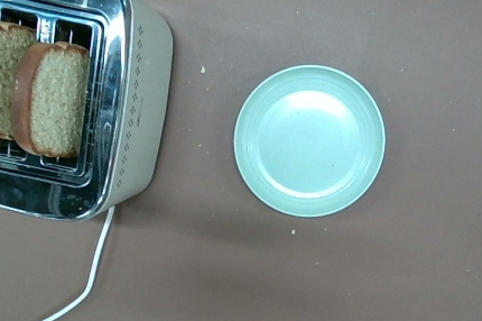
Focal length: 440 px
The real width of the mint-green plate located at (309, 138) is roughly 19.9 cm.
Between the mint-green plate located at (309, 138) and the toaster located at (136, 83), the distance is 24.1 cm.
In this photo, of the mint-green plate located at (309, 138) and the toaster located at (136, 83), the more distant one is the mint-green plate.
